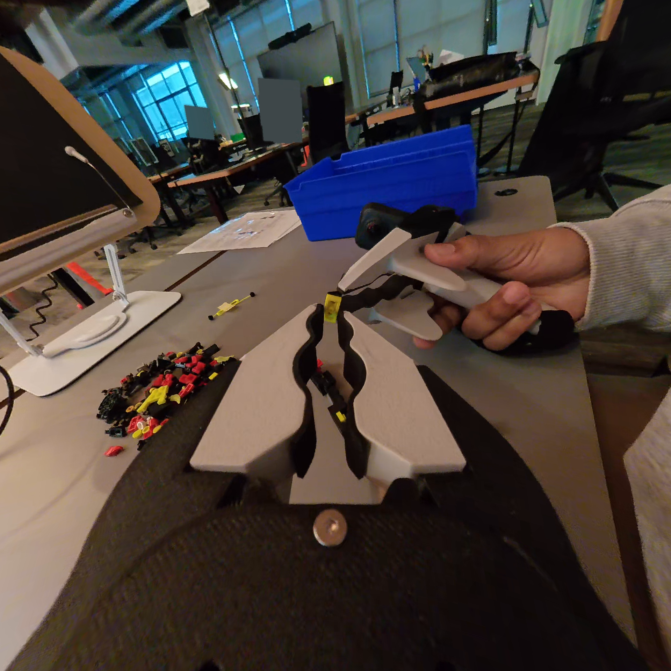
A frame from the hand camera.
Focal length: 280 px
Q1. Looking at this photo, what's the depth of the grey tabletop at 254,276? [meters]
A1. 0.47 m

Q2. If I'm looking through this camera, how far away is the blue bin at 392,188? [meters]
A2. 0.42 m

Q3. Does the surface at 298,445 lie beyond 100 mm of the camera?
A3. no

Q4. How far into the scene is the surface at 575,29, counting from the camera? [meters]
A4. 3.46 m

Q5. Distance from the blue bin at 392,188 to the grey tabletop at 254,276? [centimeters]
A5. 25 cm

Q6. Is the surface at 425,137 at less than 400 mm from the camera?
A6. no

